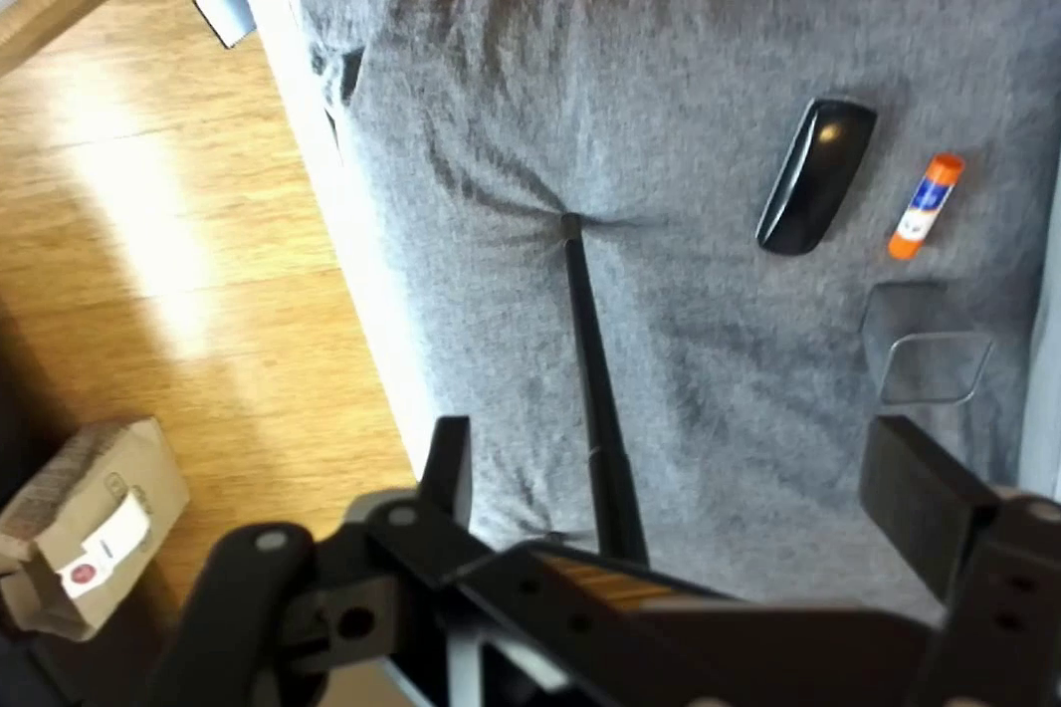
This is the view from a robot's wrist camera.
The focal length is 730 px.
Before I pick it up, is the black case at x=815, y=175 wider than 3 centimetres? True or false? True
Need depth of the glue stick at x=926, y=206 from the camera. ~70.0 centimetres
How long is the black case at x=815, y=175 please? ~15.4 centimetres
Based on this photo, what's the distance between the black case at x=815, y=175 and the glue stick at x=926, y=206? ~11.7 centimetres
